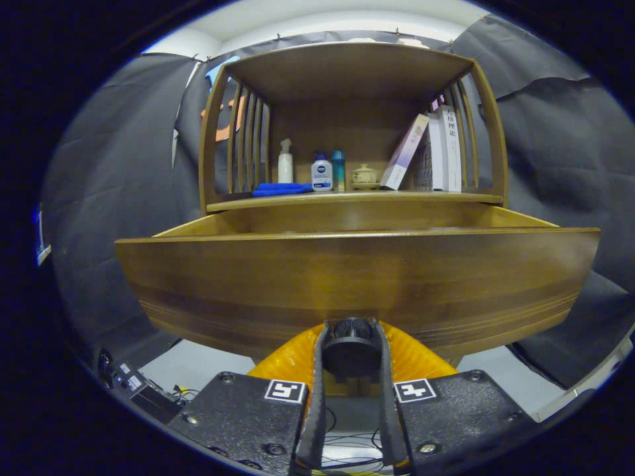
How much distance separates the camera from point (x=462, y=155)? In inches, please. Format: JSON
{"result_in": 15.0}
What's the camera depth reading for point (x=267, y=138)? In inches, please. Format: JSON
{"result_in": 24.1}
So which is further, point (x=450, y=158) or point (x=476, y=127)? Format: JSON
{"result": "point (x=476, y=127)"}
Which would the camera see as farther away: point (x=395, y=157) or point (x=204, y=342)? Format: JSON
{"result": "point (x=395, y=157)"}
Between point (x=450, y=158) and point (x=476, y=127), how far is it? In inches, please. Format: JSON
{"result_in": 25.3}
